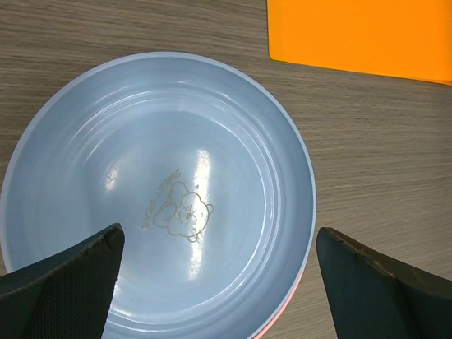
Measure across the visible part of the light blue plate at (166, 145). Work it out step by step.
Physical size ≈ 19.8 cm
Edges: (55, 94), (270, 321)
Apparent size = √((270 − 55)² + (321 − 94)²) = 313 px
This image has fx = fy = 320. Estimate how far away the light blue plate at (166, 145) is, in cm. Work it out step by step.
Depth = focal length × physical size ÷ apparent size = 320 × 19.8 ÷ 313 = 20.2 cm
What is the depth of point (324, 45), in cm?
28.8
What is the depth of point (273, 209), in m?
0.25
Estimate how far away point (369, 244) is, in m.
0.32
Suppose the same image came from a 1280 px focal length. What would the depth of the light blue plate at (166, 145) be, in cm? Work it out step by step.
Depth = focal length × physical size ÷ apparent size = 1280 × 19.8 ÷ 313 = 81.0 cm
